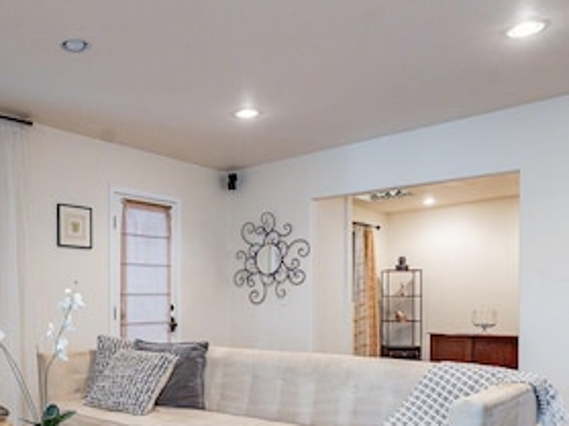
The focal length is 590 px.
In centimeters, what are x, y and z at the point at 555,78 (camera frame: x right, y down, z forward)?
(150, -74, 404)

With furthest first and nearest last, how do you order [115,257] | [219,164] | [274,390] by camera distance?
[219,164] → [115,257] → [274,390]

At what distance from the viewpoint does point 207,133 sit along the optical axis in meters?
4.68

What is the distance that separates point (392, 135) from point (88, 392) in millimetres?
3080

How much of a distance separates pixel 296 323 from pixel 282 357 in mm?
2095

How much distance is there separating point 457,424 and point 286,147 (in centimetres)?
347

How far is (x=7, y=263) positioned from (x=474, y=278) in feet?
18.3

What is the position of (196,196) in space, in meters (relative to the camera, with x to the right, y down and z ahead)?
(-0.85, -0.15, 5.61)

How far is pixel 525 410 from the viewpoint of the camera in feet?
8.18

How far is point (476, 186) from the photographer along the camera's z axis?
6528mm

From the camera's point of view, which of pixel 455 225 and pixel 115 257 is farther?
pixel 455 225

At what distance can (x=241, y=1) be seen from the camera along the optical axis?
271cm

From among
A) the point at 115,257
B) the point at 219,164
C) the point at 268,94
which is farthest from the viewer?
the point at 219,164

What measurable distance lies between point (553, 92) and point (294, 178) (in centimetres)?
206

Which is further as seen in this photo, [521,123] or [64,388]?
[521,123]

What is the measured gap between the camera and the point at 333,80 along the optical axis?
377 cm

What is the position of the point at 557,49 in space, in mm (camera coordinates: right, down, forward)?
(1335, -800, 3593)

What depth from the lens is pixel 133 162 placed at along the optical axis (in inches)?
195

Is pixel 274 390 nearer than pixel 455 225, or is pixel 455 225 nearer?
pixel 274 390

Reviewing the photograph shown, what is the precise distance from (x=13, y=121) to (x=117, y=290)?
61.9 inches

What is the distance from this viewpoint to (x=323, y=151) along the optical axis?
5435 millimetres

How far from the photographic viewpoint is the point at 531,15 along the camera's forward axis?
10.3 ft

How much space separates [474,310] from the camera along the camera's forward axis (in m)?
7.45
